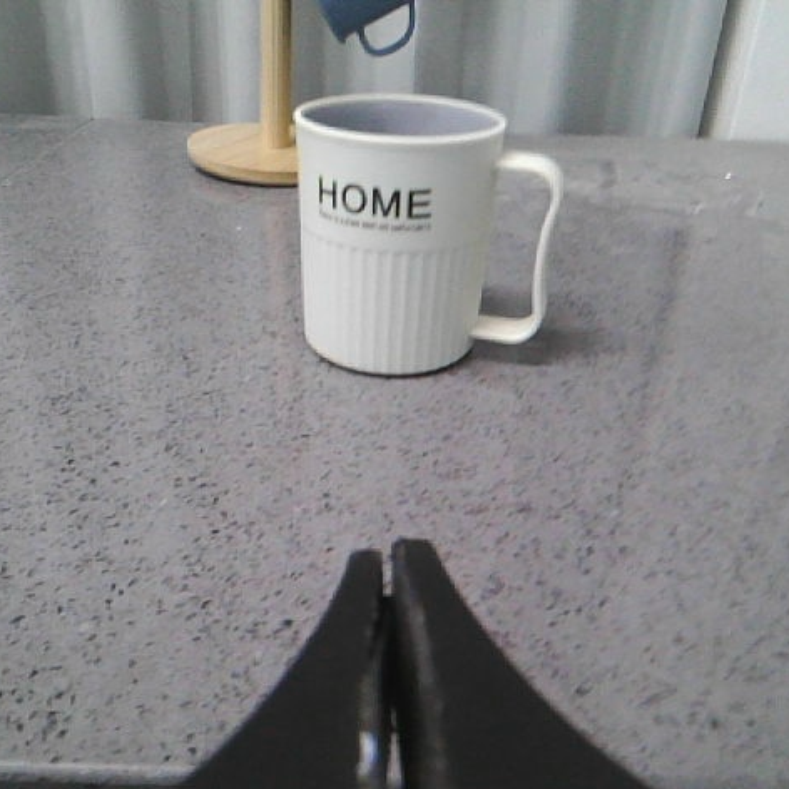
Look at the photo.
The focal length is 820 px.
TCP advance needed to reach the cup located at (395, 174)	20.8 cm
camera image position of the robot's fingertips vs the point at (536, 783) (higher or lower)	higher
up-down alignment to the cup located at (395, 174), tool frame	up by 3.6 cm
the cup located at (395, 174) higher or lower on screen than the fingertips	higher
